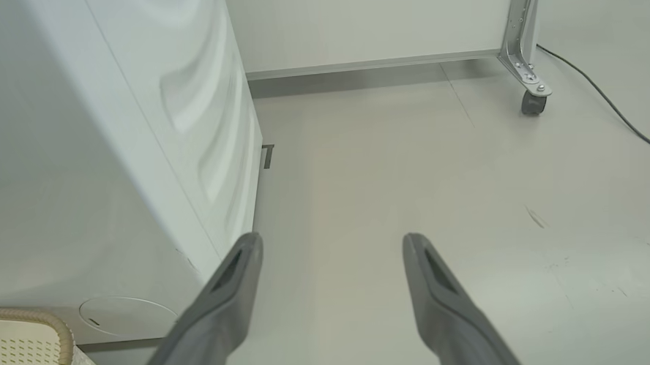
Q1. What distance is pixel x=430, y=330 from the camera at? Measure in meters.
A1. 0.091

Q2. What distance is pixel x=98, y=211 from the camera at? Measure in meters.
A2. 0.295

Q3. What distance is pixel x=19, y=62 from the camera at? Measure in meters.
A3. 0.217

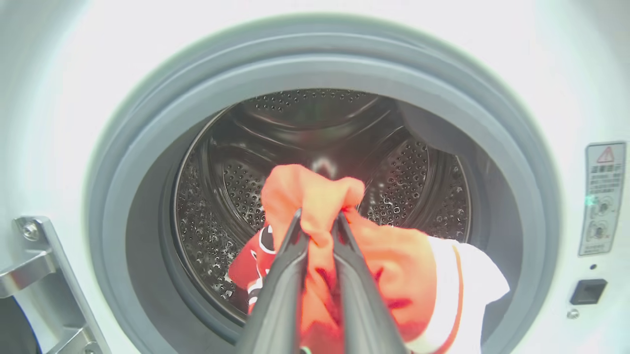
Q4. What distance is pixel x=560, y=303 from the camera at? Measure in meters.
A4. 0.171

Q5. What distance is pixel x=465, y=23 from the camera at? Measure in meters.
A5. 0.112

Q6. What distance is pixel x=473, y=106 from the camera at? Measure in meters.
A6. 0.124

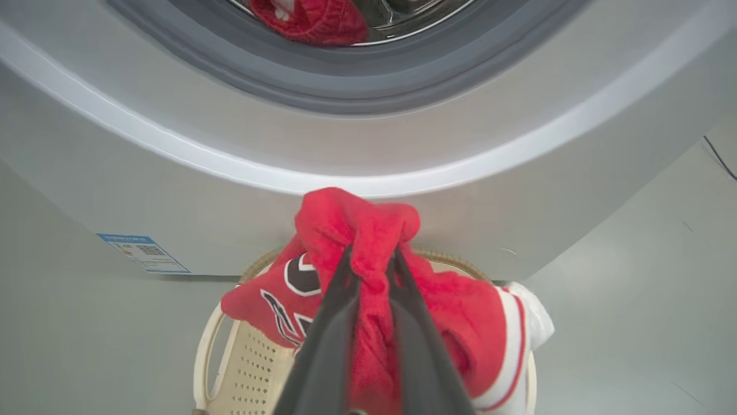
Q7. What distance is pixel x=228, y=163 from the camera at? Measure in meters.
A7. 0.250

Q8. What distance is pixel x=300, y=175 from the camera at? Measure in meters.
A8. 0.277

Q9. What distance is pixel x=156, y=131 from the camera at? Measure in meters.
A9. 0.223

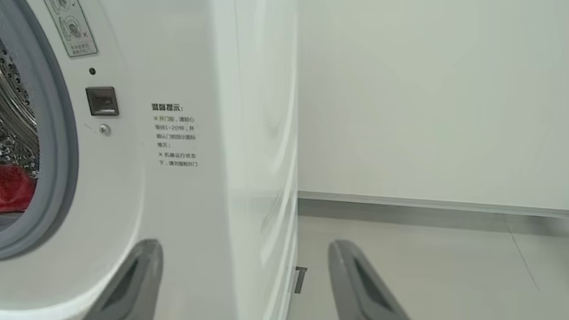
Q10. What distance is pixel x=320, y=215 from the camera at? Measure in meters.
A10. 1.116

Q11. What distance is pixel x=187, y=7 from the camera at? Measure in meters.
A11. 0.278

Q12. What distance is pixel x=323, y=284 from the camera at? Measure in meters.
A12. 0.855

